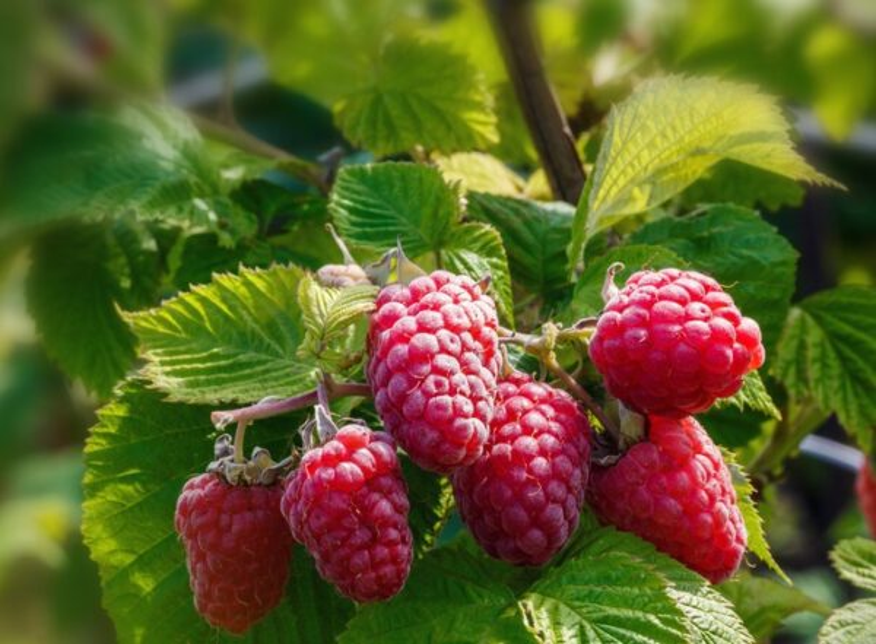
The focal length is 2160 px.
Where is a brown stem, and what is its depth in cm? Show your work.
Pixel: (286, 403)
Endpoints: (210, 421), (368, 386)
Size in pixels = sqrt((368 - 210)**2 + (421 - 386)**2) = 162 px
Physical size ~ 2.1 cm
Distance = focal length * physical size / size in pixels = 2160 * 2.1 / 162 = 28.0 cm
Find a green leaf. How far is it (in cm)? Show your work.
Pixel: (681, 146)
Endpoints: (578, 202), (777, 108)
Size in pixels = sqrt((777 - 578)**2 + (202 - 108)**2) = 220 px
Physical size ~ 3.2 cm
Distance = focal length * physical size / size in pixels = 2160 * 3.2 / 220 = 31.4 cm
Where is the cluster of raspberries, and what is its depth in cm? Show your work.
Pixel: (492, 449)
Endpoints: (186, 541), (759, 361)
Size in pixels = sqrt((759 - 186)**2 + (541 - 361)**2) = 601 px
Physical size ~ 7.6 cm
Distance = focal length * physical size / size in pixels = 2160 * 7.6 / 601 = 27.3 cm
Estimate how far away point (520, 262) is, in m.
0.337
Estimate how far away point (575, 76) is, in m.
0.408
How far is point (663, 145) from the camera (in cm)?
31.6
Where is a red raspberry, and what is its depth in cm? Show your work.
Pixel: (435, 367)
Endpoints: (429, 275), (441, 472)
Size in pixels = sqrt((441 - 429)**2 + (472 - 275)**2) = 197 px
Physical size ~ 2.5 cm
Distance = focal length * physical size / size in pixels = 2160 * 2.5 / 197 = 27.4 cm
